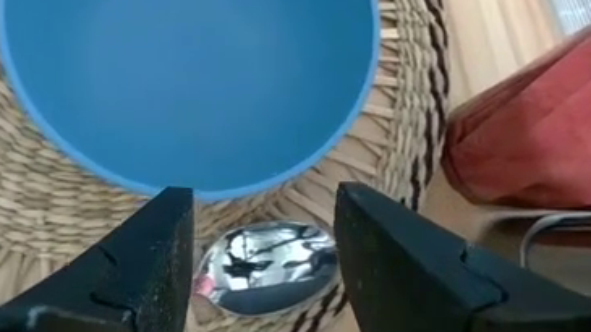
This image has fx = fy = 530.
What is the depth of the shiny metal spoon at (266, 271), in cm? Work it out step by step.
True span ≈ 4.2 cm
Endpoints: (266, 222), (266, 313)
Apparent span = 313 − 222 = 91 px
Depth = focal length × true span ÷ apparent span = 530 × 4.2 ÷ 91 = 24.5 cm
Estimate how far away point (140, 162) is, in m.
0.207
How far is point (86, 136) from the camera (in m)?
0.204
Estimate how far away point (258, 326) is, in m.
0.246
